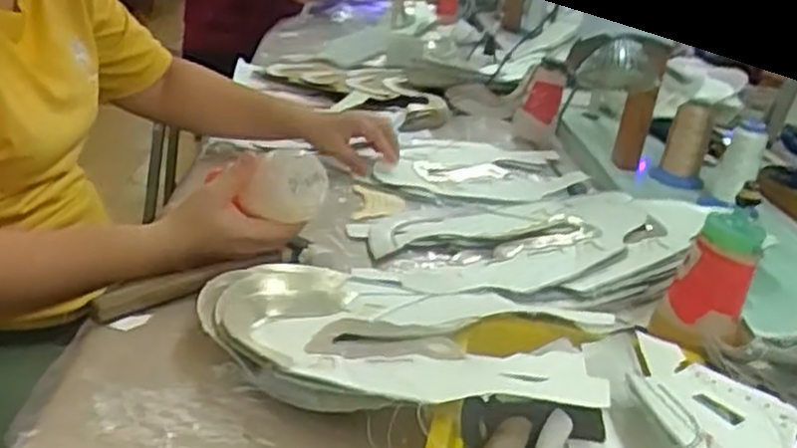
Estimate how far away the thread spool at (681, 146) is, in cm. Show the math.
Opposite edges: (691, 103), (674, 187)
Real size ~ 10.7 cm
Size in the image = sqrt((691 - 674)**2 + (187 - 103)**2) = 86 px
Focal length ~ 780 px
Distance = focal length * real size / size in the image = 780 * 10.7 / 86 = 97.0 cm
